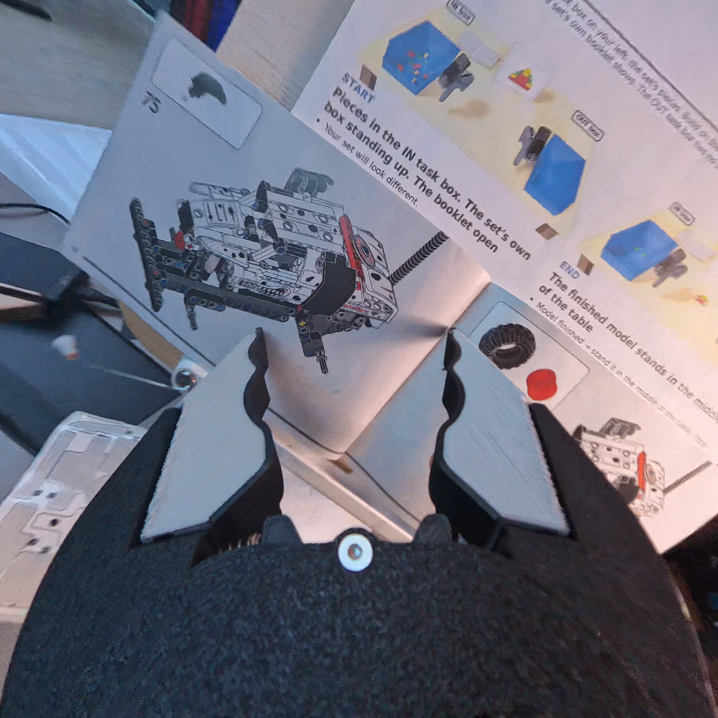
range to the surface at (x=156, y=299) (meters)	0.158
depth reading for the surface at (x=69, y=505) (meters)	0.220
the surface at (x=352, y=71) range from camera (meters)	0.134
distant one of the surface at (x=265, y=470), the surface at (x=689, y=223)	surface at (x=689, y=223)
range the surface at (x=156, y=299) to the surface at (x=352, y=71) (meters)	0.144
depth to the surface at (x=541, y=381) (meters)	0.149
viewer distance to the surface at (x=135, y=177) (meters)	0.151
